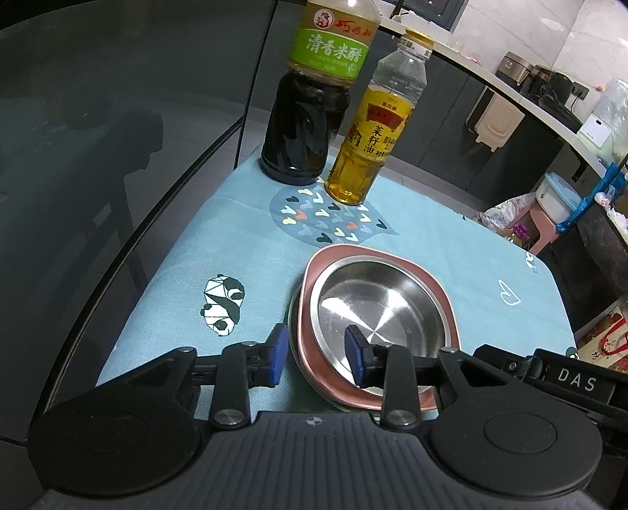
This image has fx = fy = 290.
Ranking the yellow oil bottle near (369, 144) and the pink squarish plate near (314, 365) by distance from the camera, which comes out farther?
the yellow oil bottle
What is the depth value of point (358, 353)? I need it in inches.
~4.4 inches
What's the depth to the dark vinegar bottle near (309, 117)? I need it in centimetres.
~26.2 centimetres
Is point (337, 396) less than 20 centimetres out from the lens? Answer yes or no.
yes
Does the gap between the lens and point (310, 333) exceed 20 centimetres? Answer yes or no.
no
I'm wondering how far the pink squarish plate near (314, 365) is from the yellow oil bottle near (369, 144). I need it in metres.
~0.213 metres
